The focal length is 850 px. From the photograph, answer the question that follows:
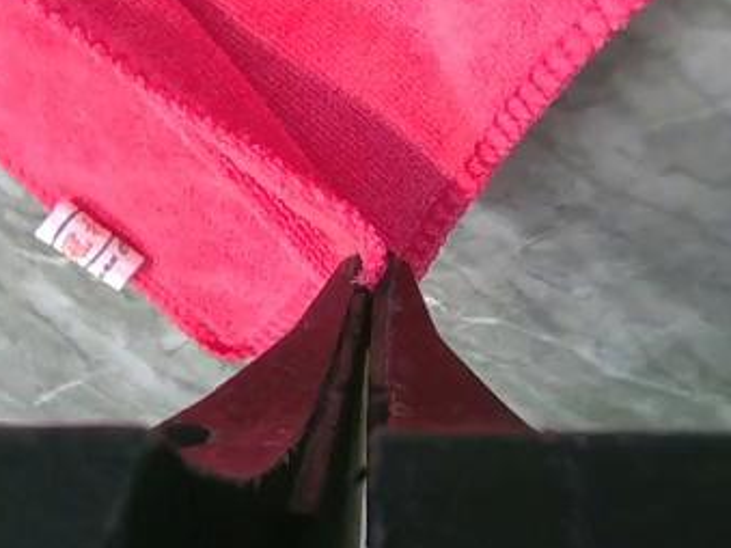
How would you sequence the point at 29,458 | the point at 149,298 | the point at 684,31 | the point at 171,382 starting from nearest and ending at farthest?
the point at 29,458 → the point at 684,31 → the point at 149,298 → the point at 171,382

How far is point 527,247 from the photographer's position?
0.595 feet

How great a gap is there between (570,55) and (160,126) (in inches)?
3.56

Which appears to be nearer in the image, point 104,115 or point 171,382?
point 104,115

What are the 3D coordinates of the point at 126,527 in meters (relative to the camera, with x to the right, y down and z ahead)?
(-0.009, 0.010, 0.035)

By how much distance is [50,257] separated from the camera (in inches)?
9.45

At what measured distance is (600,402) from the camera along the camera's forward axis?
0.20m

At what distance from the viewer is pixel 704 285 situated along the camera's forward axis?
0.564 ft

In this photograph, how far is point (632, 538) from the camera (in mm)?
32

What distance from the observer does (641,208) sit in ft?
0.54

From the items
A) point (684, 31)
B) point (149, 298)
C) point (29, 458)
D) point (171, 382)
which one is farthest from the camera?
point (171, 382)

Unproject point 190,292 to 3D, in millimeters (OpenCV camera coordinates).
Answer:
(-44, 4, 221)

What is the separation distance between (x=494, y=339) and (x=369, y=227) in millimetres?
61

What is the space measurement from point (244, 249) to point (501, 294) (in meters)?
0.06

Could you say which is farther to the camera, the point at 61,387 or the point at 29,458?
the point at 61,387

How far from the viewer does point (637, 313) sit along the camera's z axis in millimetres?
183

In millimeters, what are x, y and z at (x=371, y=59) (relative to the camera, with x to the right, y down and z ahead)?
(1, -41, 157)

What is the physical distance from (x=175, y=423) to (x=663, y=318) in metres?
0.13

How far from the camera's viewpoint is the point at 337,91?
16.2 centimetres

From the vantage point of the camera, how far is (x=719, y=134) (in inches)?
5.92

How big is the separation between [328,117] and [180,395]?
0.411ft

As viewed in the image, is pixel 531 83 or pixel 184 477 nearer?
pixel 184 477
